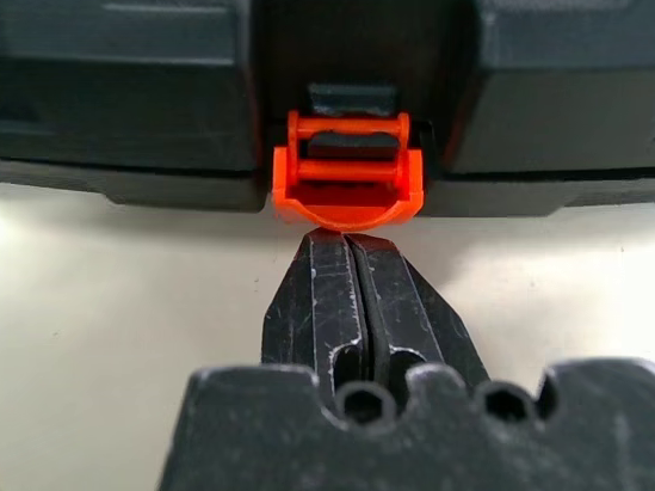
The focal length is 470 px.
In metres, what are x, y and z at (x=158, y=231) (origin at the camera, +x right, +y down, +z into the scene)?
(-0.041, -0.004, 0.113)

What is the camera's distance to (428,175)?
9.1 cm

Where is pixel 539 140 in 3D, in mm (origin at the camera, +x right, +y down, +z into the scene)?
(36, -18, 80)

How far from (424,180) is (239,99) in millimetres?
40

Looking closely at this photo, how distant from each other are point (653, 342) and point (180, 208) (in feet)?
0.37

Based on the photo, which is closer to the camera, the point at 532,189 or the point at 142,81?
the point at 142,81

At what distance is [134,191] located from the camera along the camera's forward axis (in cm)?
10.5

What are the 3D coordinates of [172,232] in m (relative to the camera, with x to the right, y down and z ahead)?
(-0.038, -0.003, 0.113)

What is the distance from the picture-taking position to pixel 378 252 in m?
0.09

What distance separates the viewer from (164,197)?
10.7 centimetres

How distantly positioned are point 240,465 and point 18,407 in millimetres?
83

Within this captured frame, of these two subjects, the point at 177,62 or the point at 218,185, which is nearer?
the point at 177,62

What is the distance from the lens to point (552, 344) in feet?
0.35

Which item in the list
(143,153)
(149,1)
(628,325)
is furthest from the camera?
(628,325)

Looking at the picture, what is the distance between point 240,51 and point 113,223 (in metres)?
0.07

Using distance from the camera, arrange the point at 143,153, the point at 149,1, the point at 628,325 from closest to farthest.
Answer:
the point at 149,1 < the point at 143,153 < the point at 628,325

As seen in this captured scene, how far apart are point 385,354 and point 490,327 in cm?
5.3

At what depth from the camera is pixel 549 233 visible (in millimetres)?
115

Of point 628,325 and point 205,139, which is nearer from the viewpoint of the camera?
point 205,139

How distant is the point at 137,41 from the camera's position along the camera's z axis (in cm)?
6.5

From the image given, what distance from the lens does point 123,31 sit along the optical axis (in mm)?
65

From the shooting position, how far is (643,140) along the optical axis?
8.0 cm
